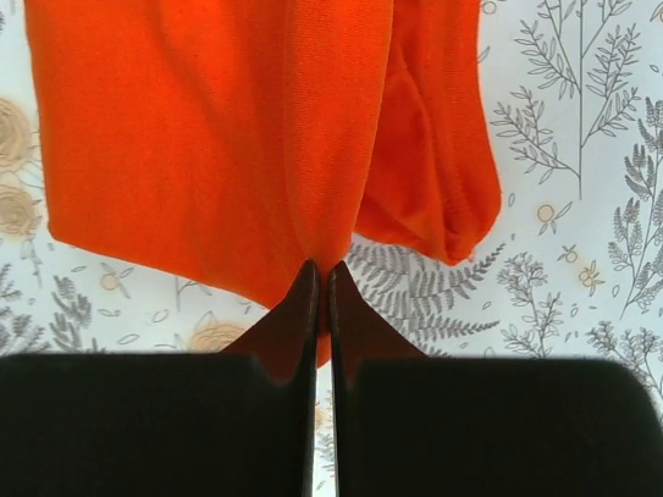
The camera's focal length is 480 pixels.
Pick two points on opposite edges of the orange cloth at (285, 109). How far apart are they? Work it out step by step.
Physical size ≈ 19.7 cm
Edges: (39, 109), (481, 109)
Apparent size = 481 − 39 = 442 px
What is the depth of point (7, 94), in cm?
24.7
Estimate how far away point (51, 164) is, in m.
0.206
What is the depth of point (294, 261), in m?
0.173
